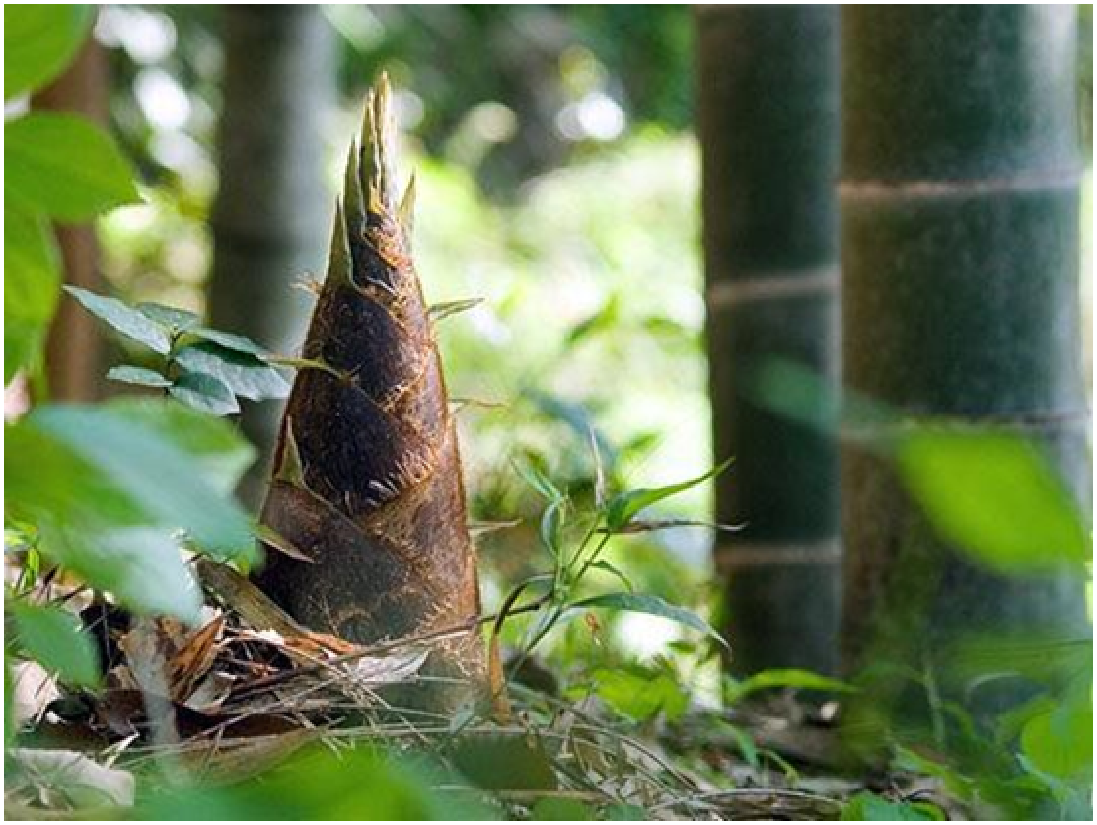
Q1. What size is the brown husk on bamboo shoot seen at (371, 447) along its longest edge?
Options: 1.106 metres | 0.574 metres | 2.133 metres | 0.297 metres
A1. 0.297 metres

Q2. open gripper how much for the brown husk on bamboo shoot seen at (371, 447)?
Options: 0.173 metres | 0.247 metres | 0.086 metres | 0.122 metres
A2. 0.086 metres

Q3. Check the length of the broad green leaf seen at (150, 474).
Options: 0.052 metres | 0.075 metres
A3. 0.075 metres

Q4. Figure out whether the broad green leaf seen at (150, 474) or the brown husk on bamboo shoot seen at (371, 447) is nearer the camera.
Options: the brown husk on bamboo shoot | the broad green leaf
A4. the broad green leaf

